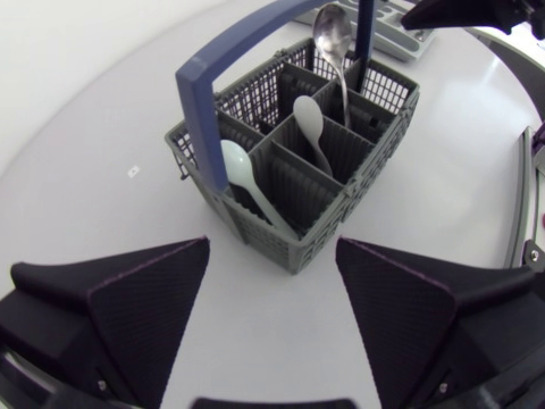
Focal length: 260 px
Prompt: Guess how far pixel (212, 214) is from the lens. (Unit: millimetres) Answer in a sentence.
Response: The estimated depth of pixel (212, 214) from the camera is 300 millimetres.

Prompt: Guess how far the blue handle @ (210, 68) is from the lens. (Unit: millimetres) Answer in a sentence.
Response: The estimated depth of the blue handle @ (210, 68) from the camera is 102 millimetres.

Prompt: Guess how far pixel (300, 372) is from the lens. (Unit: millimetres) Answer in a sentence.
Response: The estimated depth of pixel (300, 372) from the camera is 216 millimetres.

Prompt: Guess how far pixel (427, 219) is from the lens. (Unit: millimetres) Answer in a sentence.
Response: The estimated depth of pixel (427, 219) from the camera is 277 millimetres.

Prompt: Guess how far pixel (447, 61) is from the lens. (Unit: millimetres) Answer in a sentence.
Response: The estimated depth of pixel (447, 61) from the camera is 437 millimetres.

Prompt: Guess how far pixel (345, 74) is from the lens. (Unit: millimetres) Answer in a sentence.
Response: The estimated depth of pixel (345, 74) from the camera is 233 millimetres.

